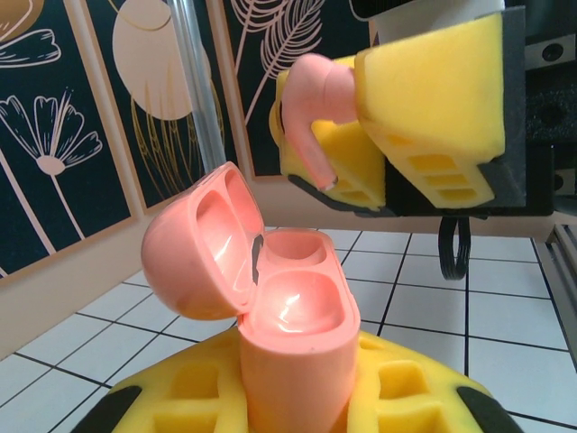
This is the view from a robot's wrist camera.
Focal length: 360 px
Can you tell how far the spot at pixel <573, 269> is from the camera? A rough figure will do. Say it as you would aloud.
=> five hundred twenty-three millimetres
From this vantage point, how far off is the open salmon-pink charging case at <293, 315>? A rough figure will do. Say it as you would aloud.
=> sixty-seven millimetres
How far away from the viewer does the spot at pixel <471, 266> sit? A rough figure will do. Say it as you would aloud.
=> five hundred sixty-one millimetres
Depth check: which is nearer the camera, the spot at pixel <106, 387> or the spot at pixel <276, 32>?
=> the spot at pixel <106, 387>
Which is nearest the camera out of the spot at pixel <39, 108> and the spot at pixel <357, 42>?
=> the spot at pixel <39, 108>
